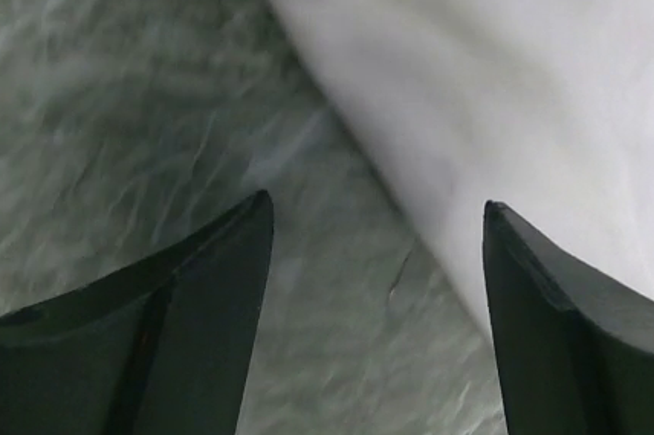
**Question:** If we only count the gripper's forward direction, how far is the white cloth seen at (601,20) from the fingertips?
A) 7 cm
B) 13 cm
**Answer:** A)

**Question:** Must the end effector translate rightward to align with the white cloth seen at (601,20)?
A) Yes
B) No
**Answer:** A)

